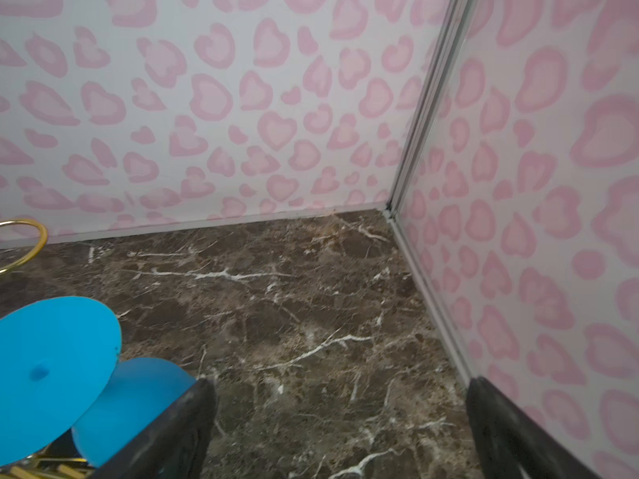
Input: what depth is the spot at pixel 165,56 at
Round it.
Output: 42 centimeters
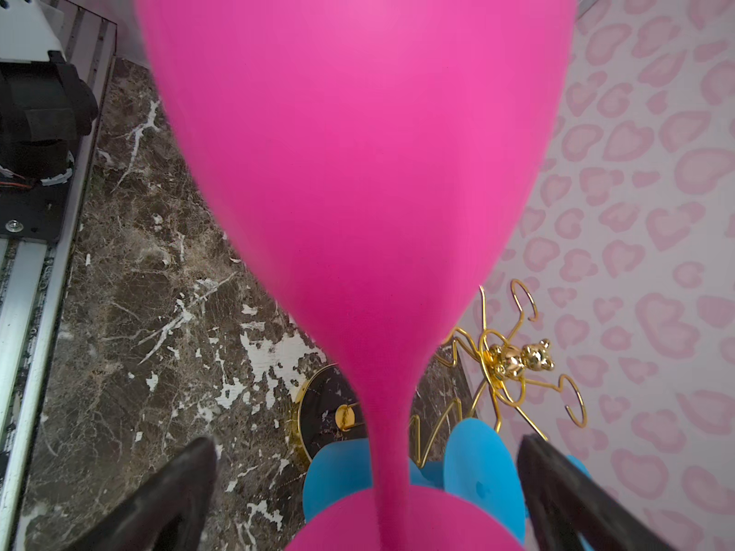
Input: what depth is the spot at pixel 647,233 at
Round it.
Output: 54 centimeters
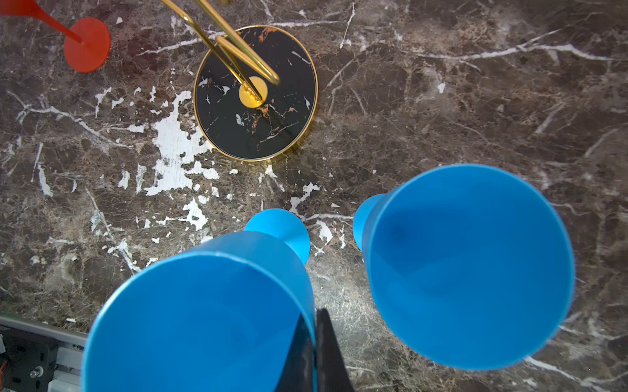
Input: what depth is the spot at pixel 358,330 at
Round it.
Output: 26 centimeters
